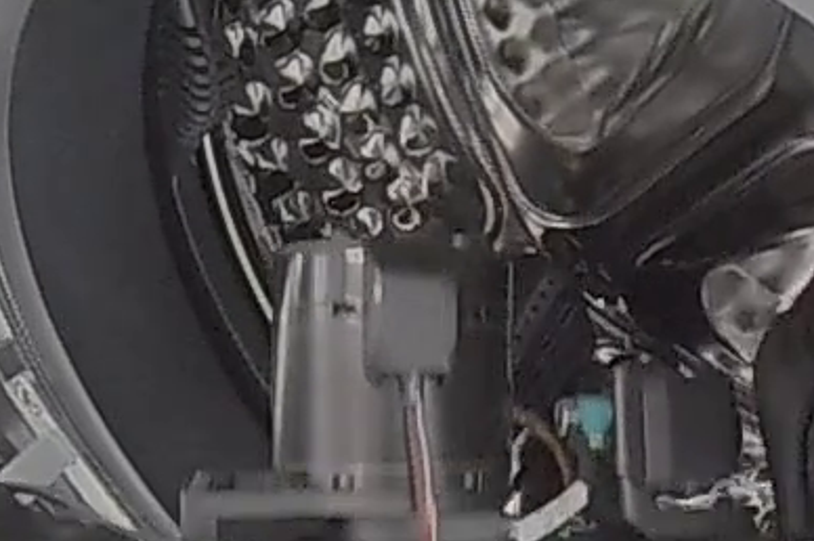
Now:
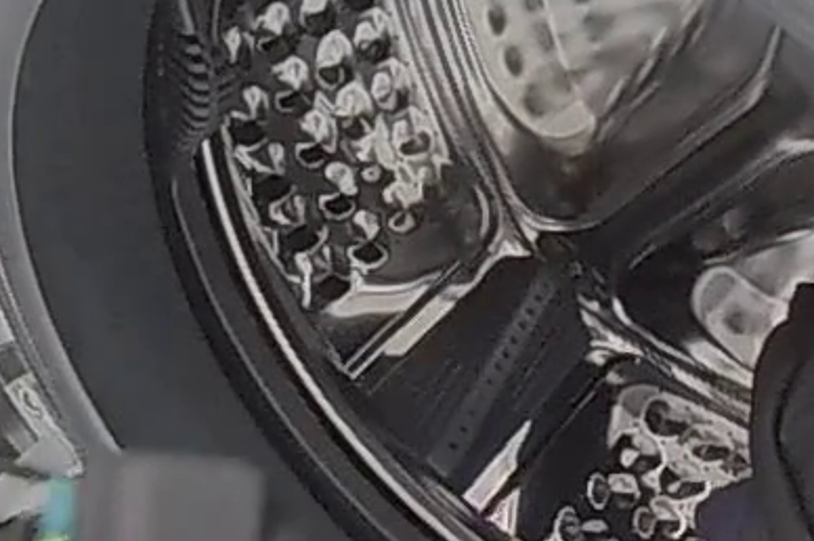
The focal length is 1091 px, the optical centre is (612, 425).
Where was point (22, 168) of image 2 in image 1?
[18, 163]
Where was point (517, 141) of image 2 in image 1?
[522, 137]
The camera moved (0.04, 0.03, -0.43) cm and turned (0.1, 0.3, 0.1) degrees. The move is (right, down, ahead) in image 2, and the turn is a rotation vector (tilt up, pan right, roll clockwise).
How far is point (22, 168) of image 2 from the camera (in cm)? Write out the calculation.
Same point in image 1: (18, 163)
Lens distortion: too large to triangulate
Depth by eye ~ 23.2 cm
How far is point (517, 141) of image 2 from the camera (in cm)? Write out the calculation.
Same point in image 1: (522, 137)
Lens distortion: small
With the camera's turn undone = (522, 137) rotated by (-0.1, -0.3, -0.1) degrees = (516, 139)
Parallax in y = 139 - 141 = -2 px, too small to triangulate
Depth by eye ~ 56.2 cm
